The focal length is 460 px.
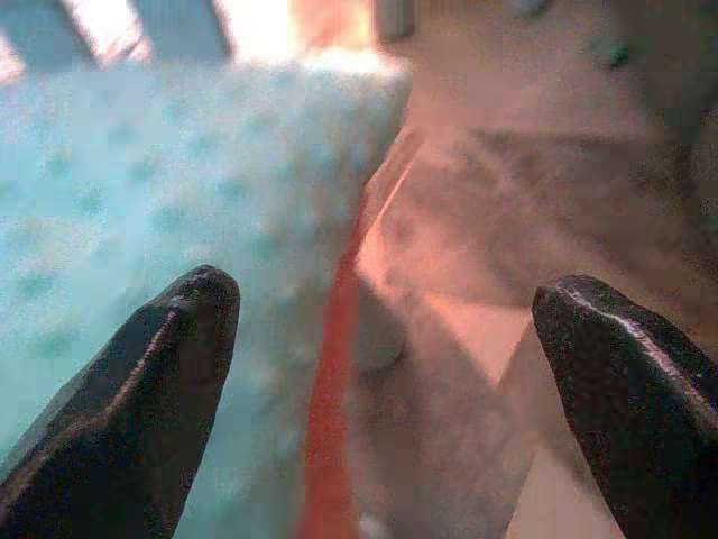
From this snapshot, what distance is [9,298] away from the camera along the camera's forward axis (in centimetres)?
11.2

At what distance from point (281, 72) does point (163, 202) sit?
0.08 m

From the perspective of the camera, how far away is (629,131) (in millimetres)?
765

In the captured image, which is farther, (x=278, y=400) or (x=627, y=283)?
(x=627, y=283)

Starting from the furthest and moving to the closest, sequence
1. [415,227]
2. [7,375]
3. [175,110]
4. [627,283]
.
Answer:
[415,227], [627,283], [175,110], [7,375]

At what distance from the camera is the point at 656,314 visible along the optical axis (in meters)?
0.07

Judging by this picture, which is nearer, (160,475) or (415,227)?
(160,475)

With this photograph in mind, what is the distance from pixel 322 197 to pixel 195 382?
0.320 feet

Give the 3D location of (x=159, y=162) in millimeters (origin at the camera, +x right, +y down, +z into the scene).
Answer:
(-64, -31, 143)

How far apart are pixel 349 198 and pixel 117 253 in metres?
0.09

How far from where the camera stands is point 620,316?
7.4 cm

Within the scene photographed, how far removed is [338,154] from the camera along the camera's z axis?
175mm

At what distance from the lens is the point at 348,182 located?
18.0 centimetres

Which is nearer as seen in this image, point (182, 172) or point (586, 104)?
point (182, 172)

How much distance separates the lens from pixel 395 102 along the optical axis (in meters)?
0.22

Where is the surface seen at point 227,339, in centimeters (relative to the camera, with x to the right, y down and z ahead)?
(-2.7, 1.6, 9.3)

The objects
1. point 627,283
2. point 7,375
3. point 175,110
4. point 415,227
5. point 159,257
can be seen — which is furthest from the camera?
point 415,227

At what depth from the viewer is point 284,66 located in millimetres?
181

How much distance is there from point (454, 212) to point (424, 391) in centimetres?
28.7

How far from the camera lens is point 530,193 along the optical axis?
0.71m

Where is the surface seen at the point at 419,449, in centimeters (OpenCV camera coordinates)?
(6.9, 22.2, 53.3)

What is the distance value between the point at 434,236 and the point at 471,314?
0.475 feet

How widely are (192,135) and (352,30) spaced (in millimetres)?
972
